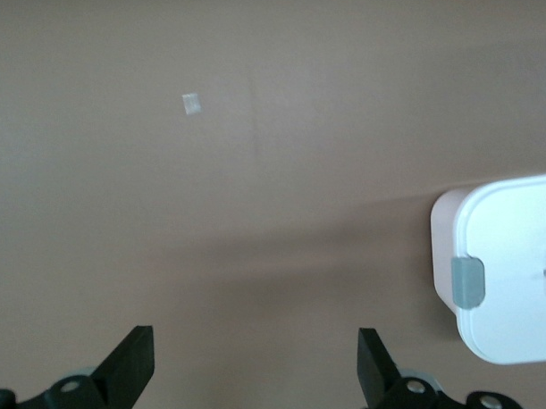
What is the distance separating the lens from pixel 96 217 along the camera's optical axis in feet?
1.90

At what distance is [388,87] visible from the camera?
21.48 inches

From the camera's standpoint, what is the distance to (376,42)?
1.756 feet

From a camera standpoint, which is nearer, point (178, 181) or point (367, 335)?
point (367, 335)

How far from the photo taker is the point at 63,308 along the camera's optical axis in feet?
1.98

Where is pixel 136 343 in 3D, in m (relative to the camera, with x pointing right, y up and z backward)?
(-0.054, -0.055, -0.137)

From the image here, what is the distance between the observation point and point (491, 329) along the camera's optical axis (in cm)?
44.6

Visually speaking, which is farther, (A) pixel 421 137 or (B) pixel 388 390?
(A) pixel 421 137

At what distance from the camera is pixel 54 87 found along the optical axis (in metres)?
0.55

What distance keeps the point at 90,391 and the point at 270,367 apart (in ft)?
1.87

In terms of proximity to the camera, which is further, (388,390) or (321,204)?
(321,204)

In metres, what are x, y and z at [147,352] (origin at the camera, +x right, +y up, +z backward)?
(-0.054, -0.064, -0.149)

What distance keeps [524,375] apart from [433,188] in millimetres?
364

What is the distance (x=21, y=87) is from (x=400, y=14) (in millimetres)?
604

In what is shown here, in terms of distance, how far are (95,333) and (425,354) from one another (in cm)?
58.6

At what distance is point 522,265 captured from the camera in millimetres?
429

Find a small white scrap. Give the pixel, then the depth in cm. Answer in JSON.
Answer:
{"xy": [191, 104], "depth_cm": 55.3}

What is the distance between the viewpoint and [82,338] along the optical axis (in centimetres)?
61.0
